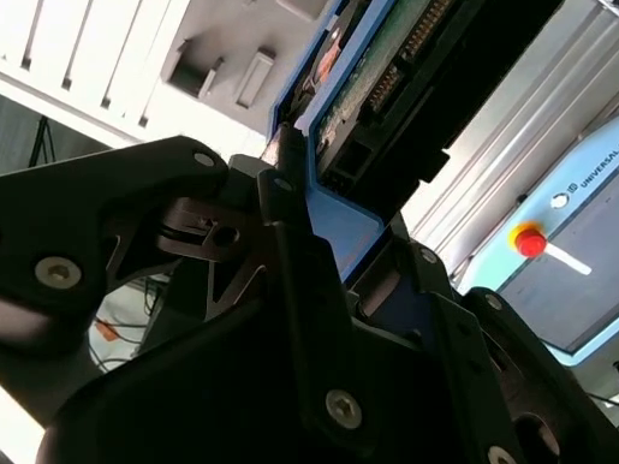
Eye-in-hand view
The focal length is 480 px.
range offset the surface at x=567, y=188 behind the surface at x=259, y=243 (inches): 14.7
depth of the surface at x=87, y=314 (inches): 2.7
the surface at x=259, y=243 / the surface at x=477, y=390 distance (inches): 2.0
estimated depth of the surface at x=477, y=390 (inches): 3.4
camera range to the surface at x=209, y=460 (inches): 2.4
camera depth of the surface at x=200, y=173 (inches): 4.1
